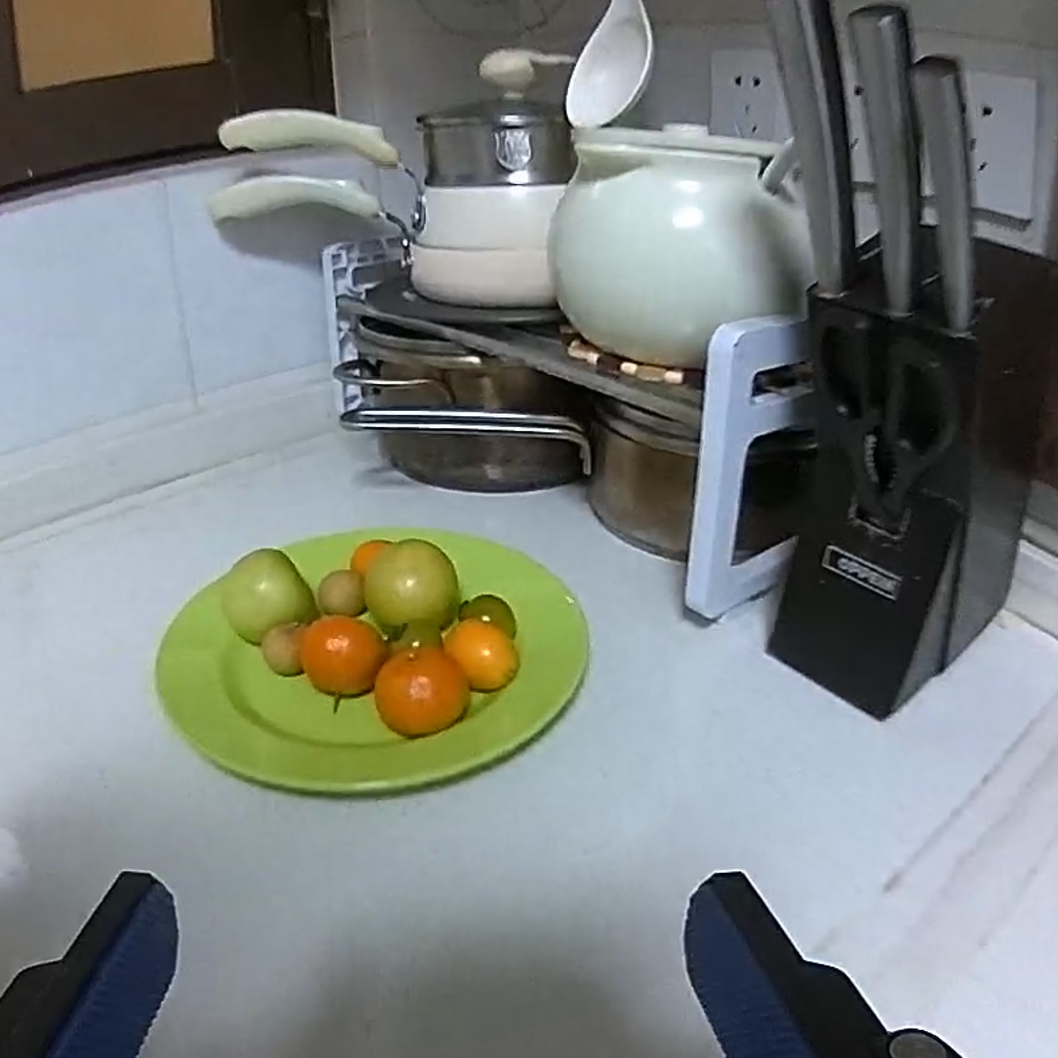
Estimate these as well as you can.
Q1. From the camera's view, is the claim 'the black OPPEIN knife block at x=877, y=611 is not right of the orange at x=422, y=690' mistaken? Return JSON.
A1. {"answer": "yes"}

Q2. Would the left-right distance between the black OPPEIN knife block at x=877, y=611 and the orange at x=422, y=690 start shrinking if the black OPPEIN knife block at x=877, y=611 rolled toward the left of the picture? Return JSON.
A2. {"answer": "yes"}

